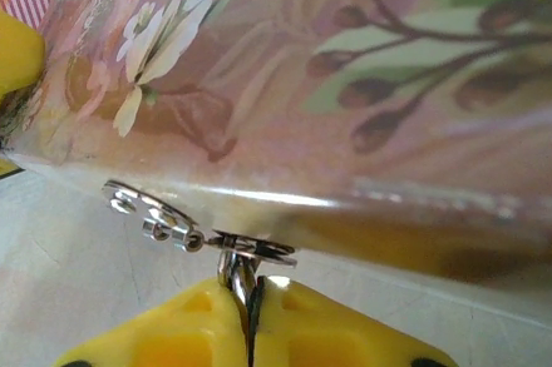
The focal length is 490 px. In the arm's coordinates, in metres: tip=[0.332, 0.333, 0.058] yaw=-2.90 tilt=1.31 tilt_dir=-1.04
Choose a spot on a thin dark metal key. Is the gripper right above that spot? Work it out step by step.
Thin dark metal key: at (241, 279)
Going straight down, the gripper lands at: (389, 355)
Gap right in the picture ≈ 0.007 m (as if seen from straight overhead; perspective puts the point's pixel left of the landing spot)
Gap up in the picture ≈ 0.000 m
Picture right, in the arm's axes = (cos(yaw), sin(yaw)) = (cos(-2.90), sin(-2.90)) = (-0.971, -0.239)
Picture up, in the arm's axes = (-sin(yaw), cos(yaw)) = (0.239, -0.971)
Move = gap right × picture right + gap up × picture up = 0.007 × (-0.971, -0.239) + 0.000 × (0.239, -0.971) = (-0.007, -0.002) m
Target = tip + move = (0.332, 0.333) + (-0.007, -0.002) = (0.325, 0.331) m
Length of the move = √((-0.007)² + (-0.002)²) = 0.007 m
Lined up (within 0.02 m)? 0.007 < 0.02, so yes
